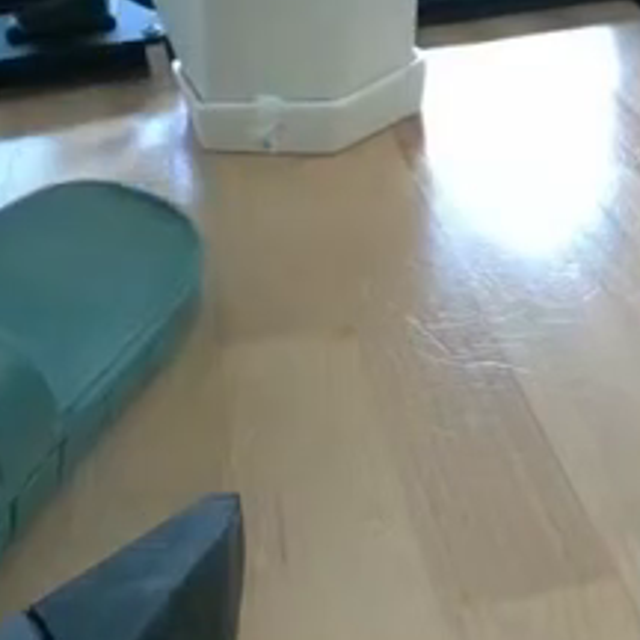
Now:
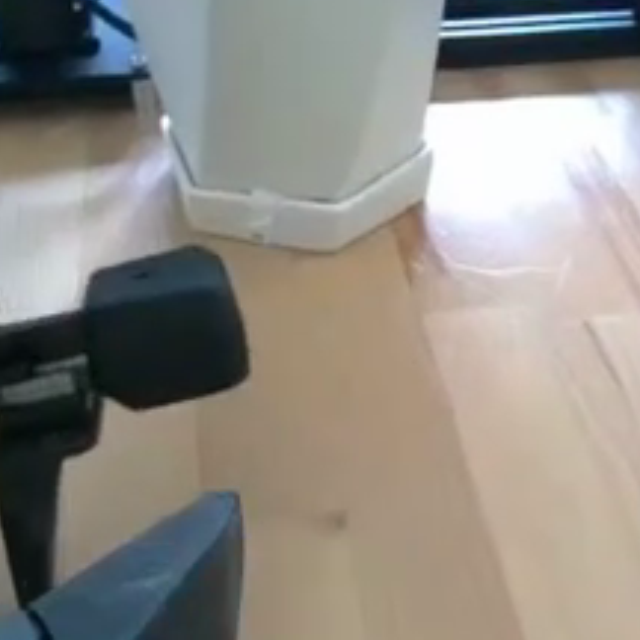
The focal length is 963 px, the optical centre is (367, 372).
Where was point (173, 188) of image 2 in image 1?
[186, 123]
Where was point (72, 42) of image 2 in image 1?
[91, 21]
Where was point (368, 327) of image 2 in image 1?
[372, 201]
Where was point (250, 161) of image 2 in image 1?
[251, 68]
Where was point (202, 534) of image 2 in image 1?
on the gripper
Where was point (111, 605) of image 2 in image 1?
on the gripper
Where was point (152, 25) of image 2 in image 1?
out of view
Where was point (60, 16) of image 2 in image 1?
out of view
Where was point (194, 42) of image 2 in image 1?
out of view
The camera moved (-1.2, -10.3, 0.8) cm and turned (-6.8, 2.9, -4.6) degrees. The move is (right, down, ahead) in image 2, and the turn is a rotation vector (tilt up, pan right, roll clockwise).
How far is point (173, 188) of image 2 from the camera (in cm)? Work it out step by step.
In image 1: (186, 123)
Lens distortion: small
With the camera's turn undone = (186, 123) rotated by (6.8, -2.9, 4.6) degrees = (153, -23)
Shift in y = -23 − 188 = -211 px
Pixels from centre = -23 − 372 = -395 px
Depth = (focal length × move down − pixels from centre × move ahead) / shift = (963 × (-10.3) − (-395) × 0.8) / (-211) = (-9918.9 − (-316)) / (-211) = -9602.9 / (-211) = 45.5 cm
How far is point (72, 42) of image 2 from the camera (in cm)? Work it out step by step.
In image 1: (91, 21)
Lens distortion: small
With the camera's turn undone = (91, 21) rotated by (6.8, -2.9, 4.6) degrees = (57, -147)
Shift in y = -147 − 42 = -189 px
Pixels from centre = -147 − 372 = -519 px
Depth = (focal length × move down − pixels from centre × move ahead) / shift = (963 × (-10.3) − (-519) × 0.8) / (-189) = (-9918.9 − (-415.2)) / (-189) = -9503.7 / (-189) = 50.3 cm
